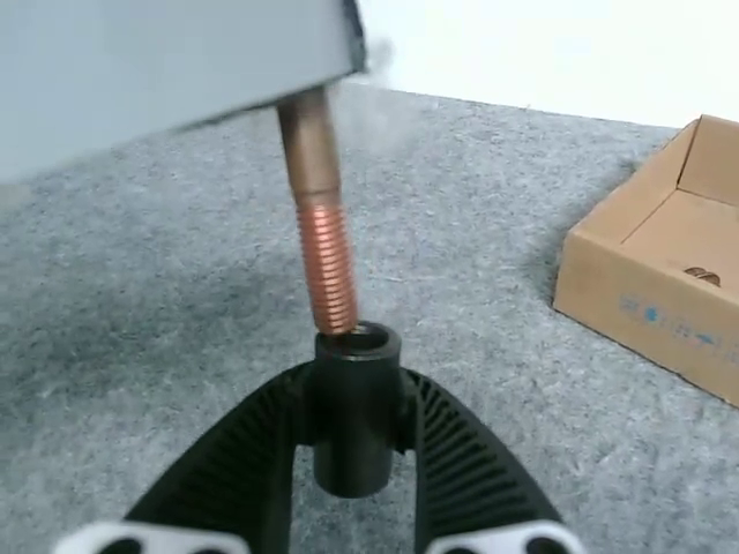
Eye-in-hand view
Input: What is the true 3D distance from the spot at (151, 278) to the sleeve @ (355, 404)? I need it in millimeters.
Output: 262mm
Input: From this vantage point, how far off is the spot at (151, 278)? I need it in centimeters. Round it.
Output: 33cm
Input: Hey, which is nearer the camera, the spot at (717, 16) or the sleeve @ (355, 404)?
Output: the sleeve @ (355, 404)
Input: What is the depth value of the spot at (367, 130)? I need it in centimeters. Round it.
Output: 46cm
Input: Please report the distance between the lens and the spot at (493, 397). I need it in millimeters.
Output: 238mm
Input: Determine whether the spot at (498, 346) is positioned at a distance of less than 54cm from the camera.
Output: yes
